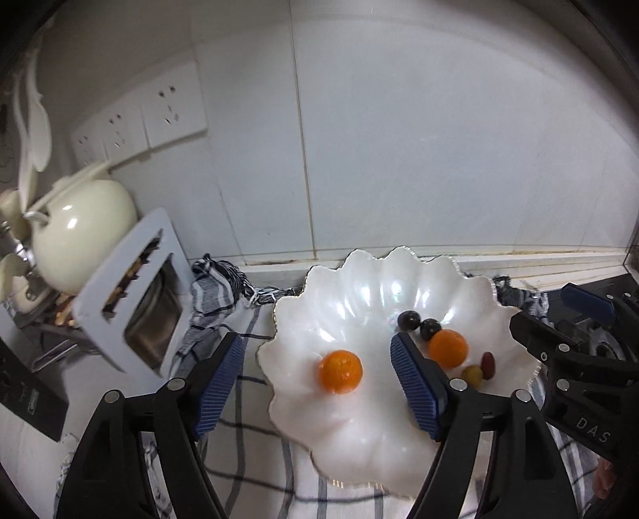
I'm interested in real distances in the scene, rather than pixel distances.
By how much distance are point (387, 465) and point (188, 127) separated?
401mm

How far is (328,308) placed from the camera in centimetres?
28.5

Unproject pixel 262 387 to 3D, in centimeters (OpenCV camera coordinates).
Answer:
(-6.1, 13.2, 25.0)

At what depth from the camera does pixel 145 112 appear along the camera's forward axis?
19.7cm

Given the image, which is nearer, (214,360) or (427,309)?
(214,360)

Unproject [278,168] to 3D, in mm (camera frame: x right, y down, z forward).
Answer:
(-44, -118, 264)

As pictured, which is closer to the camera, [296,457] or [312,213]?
[296,457]

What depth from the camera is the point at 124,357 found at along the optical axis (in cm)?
17.5

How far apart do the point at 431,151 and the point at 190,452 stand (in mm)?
320

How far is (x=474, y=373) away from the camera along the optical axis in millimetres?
205

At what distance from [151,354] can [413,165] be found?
39.3cm

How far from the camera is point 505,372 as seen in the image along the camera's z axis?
19.1cm

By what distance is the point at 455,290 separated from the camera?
28.4 cm

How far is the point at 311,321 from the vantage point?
271mm

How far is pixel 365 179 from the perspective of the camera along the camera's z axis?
10.67 inches

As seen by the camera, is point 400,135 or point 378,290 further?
point 378,290

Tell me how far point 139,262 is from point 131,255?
0.110 ft

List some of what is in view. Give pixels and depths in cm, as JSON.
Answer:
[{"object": "checked cloth", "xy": [260, 439], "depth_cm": 20.2}, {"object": "bowl", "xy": [360, 280], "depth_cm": 30.5}]
